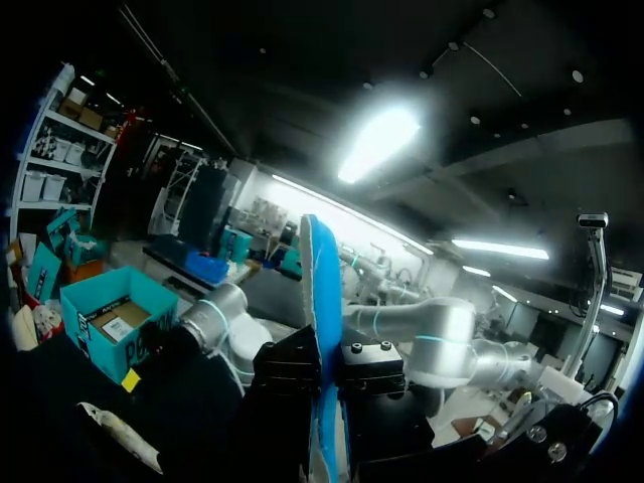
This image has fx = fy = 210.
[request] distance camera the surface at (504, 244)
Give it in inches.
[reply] Around 104.8 in.
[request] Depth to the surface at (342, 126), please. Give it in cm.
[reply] Estimated at 304.3 cm.
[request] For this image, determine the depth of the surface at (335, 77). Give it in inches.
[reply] 79.4 in from the camera.
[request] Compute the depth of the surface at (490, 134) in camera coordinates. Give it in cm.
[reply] About 166.8 cm from the camera.
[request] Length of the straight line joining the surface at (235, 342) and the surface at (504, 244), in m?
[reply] They're about 3.888 m apart.
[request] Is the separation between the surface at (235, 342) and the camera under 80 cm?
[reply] yes
